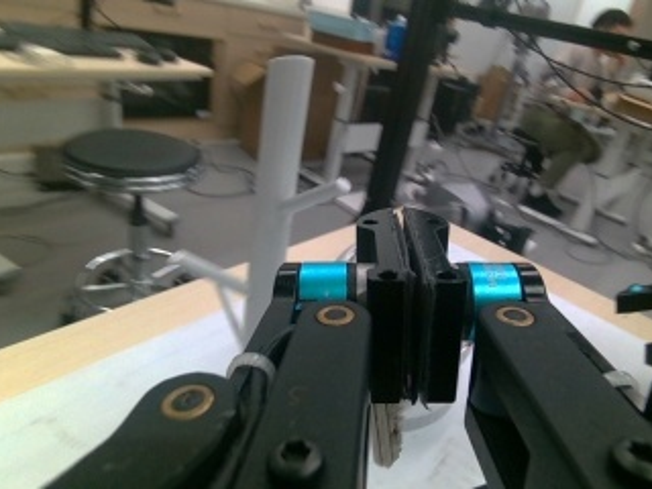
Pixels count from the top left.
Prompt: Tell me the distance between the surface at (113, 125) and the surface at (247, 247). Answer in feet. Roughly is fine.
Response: 2 feet

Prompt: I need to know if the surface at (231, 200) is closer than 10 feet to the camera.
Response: yes

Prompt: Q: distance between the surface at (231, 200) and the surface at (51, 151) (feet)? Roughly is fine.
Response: 3 feet

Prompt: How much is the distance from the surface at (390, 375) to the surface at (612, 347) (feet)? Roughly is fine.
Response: 2 feet

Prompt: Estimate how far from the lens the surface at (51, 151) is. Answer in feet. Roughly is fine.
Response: 7 feet

